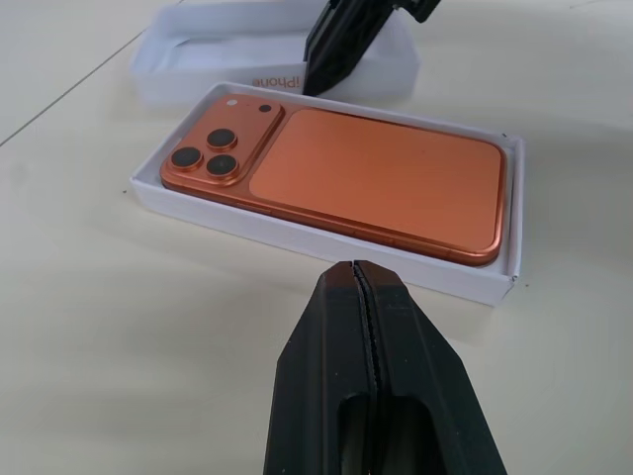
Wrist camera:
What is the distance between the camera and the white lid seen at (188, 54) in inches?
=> I'd say 11.2in.
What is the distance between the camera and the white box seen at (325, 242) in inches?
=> I'd say 6.7in.
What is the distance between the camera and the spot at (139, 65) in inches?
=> I'd say 10.3in.
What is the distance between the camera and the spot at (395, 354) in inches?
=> I'd say 2.5in.
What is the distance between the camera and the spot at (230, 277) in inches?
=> I'd say 6.7in.
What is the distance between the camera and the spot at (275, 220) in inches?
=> I'd say 6.7in.
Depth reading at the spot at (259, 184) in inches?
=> 7.0in, roughly.
